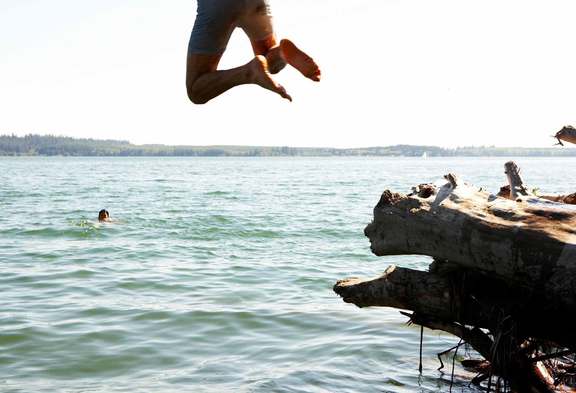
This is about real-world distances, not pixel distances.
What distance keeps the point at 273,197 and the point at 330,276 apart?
23080mm

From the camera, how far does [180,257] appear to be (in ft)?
48.0

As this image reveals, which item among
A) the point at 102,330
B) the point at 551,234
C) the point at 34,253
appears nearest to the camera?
the point at 551,234

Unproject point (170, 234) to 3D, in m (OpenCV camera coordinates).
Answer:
(-4.31, 1.39, 19.16)

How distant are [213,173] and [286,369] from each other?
2692 inches

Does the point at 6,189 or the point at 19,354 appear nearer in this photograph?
the point at 19,354

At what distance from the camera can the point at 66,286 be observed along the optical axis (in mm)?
11031

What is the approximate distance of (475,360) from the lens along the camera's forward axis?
6754mm

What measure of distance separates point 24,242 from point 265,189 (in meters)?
27.3

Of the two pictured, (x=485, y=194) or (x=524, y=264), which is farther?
(x=485, y=194)

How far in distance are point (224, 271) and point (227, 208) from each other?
14978 millimetres

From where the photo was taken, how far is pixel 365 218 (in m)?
24.0

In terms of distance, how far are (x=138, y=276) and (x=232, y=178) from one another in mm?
47724

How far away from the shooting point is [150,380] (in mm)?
6531

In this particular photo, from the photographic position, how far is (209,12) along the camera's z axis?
13.8 feet

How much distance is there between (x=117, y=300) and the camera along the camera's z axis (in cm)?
1000

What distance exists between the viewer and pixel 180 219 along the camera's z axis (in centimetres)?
2341

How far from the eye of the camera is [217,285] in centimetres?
1140

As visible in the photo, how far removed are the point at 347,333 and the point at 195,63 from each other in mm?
5377

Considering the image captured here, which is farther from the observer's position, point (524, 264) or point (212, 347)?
point (212, 347)

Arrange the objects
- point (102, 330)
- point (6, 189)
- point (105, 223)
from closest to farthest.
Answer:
point (102, 330) < point (105, 223) < point (6, 189)

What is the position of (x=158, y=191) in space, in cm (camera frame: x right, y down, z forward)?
(-978, -34, 3947)

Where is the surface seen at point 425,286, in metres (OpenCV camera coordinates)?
(1.29, 0.84, 4.86)
